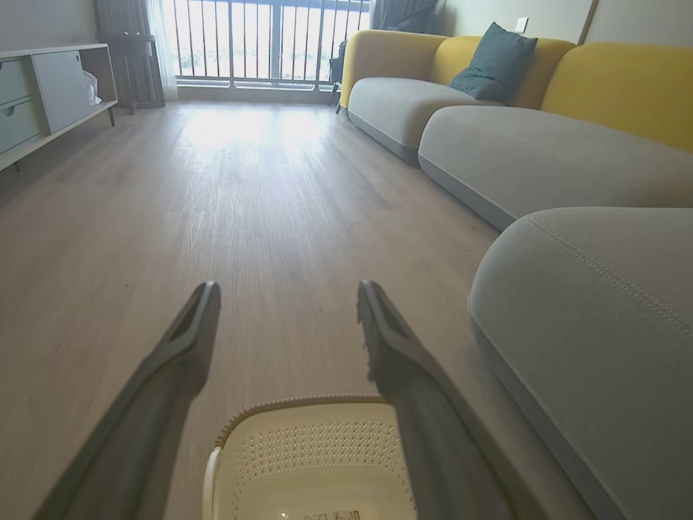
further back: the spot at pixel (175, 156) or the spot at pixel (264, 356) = the spot at pixel (175, 156)
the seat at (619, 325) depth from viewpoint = 47.8 cm
